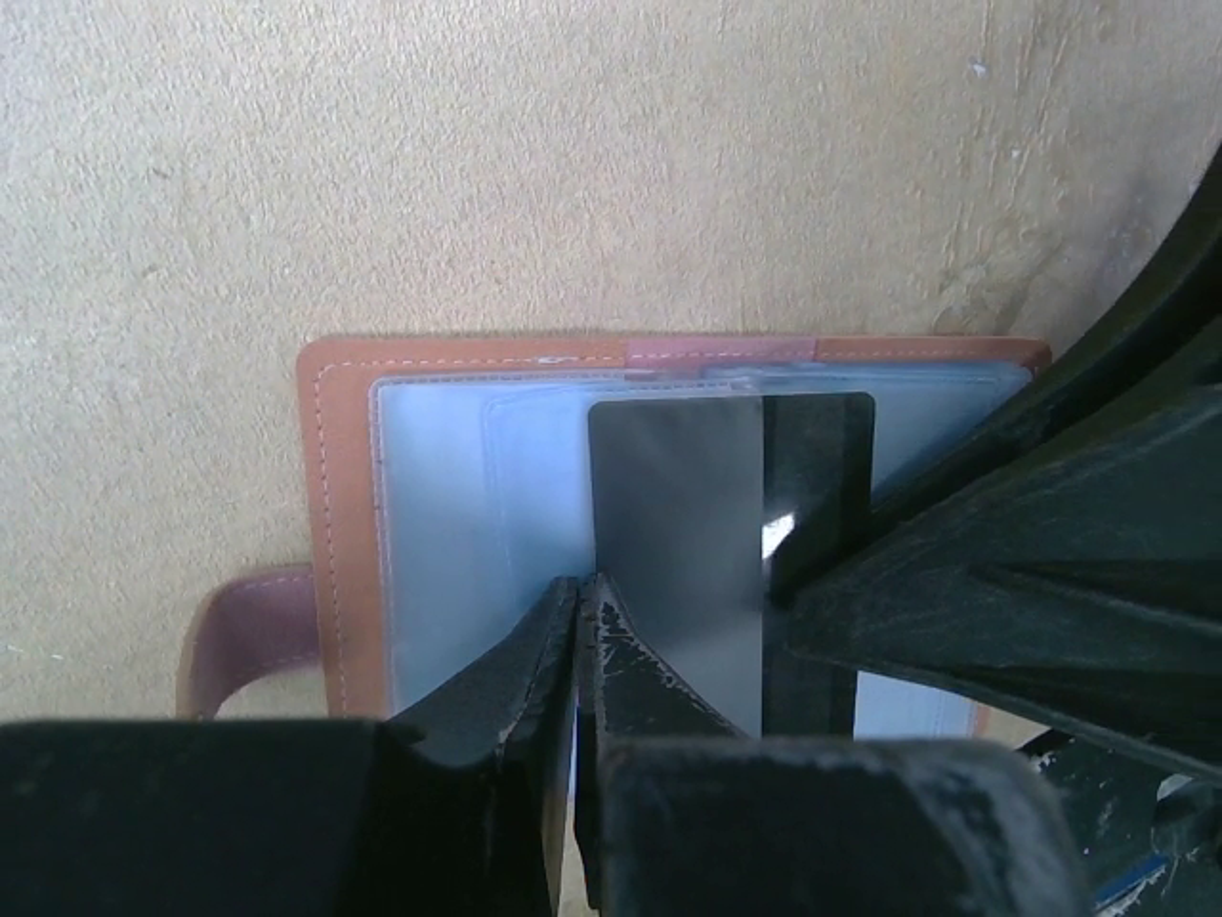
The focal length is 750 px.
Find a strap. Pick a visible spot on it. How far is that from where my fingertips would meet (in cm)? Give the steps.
Where the fingertips would meet: at (579, 590), depth ≈ 14.8 cm
Strap: at (252, 631), depth ≈ 13.6 cm
Forward = object depth - fingertip depth = 13.6 - 14.8 = -1.2 cm
Right of the fingertips ≈ -5.9 cm
Down from the fingertips ≈ 0.6 cm
Total distance = sqrt(forward^2 + right^2 + down^2) = sqrt((-1.2)^2 + (-5.9)^2 + 0.6^2) = 6.1 cm
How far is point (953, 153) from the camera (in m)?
0.155
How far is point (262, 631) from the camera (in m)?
0.136
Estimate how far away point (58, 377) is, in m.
0.119
